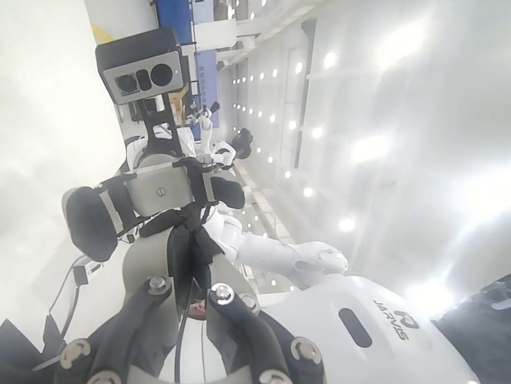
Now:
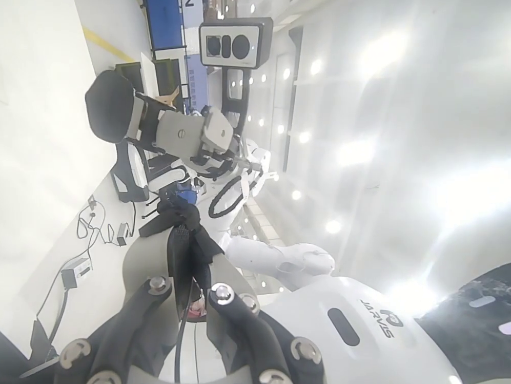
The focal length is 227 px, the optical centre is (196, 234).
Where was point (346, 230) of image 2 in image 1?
[360, 229]
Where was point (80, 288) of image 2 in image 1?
[91, 284]
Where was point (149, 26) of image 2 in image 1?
[158, 24]
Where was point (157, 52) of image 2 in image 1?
hidden
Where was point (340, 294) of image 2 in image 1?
[352, 294]
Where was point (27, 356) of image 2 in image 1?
[40, 350]
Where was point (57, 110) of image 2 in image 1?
[66, 108]
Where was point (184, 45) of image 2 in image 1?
[193, 41]
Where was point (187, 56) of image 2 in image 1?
[197, 53]
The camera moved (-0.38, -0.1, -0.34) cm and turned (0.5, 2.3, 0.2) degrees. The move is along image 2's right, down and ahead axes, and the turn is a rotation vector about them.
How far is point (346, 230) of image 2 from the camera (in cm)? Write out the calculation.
Match in image 1: (360, 229)
Lens distortion: small
With the camera's turn undone = (360, 229) rotated by (-0.5, -2.3, -0.2) degrees = (346, 231)
Disparity in y = 231 - 230 = 1 px, too small to triangulate
Depth ≈ 451.8 cm
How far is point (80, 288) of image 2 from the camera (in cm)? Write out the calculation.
Match in image 1: (91, 284)
Lens distortion: small
With the camera's turn undone = (91, 284) rotated by (-0.5, -2.3, -0.2) degrees = (80, 287)
Disparity in y = 287 - 288 = -1 px, too small to triangulate
Depth ≈ 162.6 cm
